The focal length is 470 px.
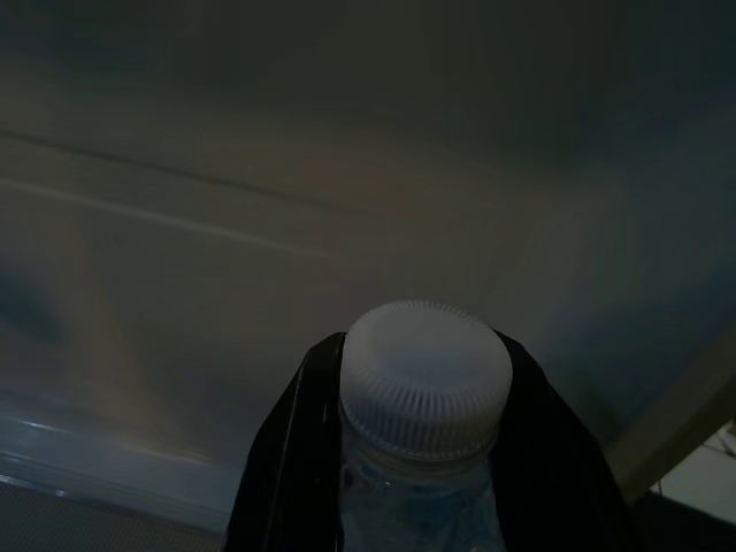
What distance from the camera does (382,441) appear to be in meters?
0.067

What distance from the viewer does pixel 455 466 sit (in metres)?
0.068

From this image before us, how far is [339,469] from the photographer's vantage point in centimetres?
6.4

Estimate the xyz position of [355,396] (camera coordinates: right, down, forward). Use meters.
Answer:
(-0.002, 0.019, 0.070)

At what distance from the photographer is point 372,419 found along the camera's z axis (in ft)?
0.221

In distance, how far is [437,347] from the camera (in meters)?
0.074

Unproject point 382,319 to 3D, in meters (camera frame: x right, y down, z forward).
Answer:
(0.002, 0.009, 0.080)

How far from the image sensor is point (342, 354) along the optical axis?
0.078 meters

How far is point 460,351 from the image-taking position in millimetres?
74

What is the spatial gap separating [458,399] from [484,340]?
1.4cm

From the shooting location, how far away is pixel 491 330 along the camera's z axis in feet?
0.267

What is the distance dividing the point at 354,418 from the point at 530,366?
1.19 inches

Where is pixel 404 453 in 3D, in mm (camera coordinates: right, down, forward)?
(5, 27, 67)

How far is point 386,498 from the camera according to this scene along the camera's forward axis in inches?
2.86

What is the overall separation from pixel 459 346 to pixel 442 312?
1.0 centimetres

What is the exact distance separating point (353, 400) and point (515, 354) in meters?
0.029
